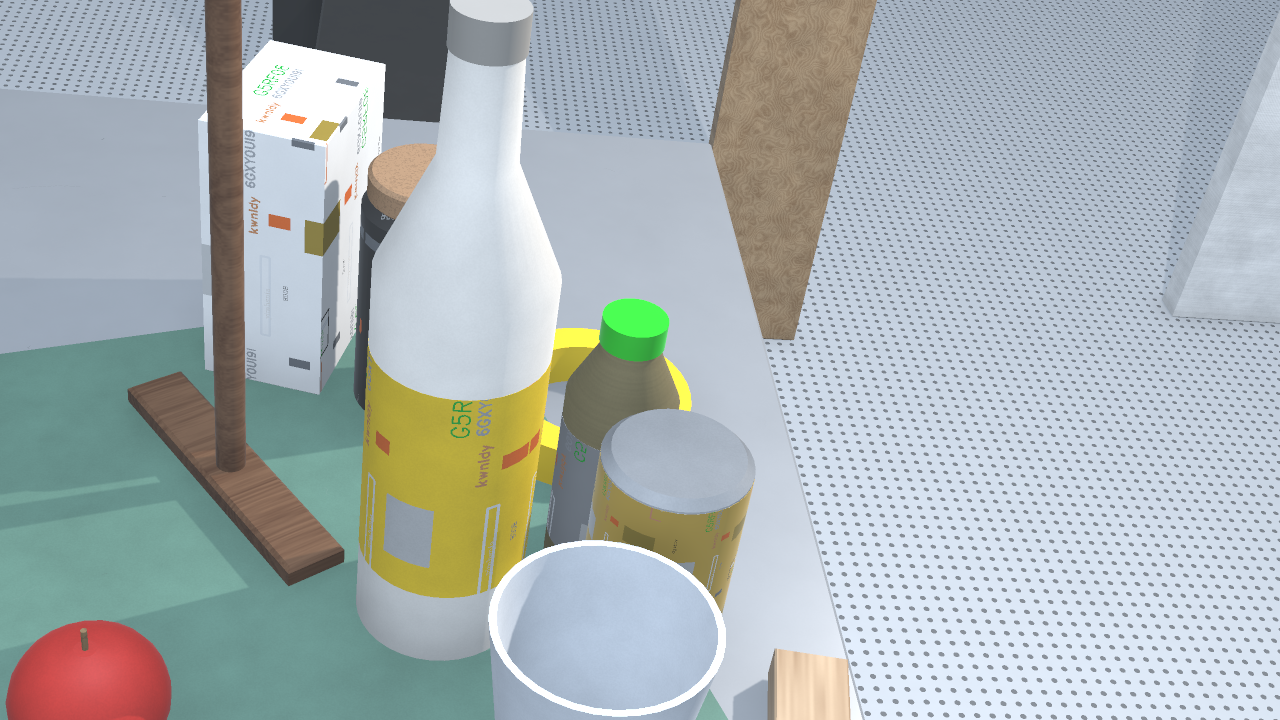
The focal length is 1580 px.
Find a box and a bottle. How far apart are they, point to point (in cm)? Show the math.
Box: at (299, 208), depth ≈ 78.2 cm
Bottle: at (457, 359), depth ≈ 61.0 cm
Gap in the image plane ≈ 12.4 cm
Depth gap = 78.2 - 61.0 = 17.2 cm
Total distance = √(gap in the image plane² + depth gap²) = √(12.4² + 17.2²) = 21.2 cm
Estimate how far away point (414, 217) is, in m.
0.601
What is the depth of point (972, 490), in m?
2.240
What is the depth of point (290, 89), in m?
0.798
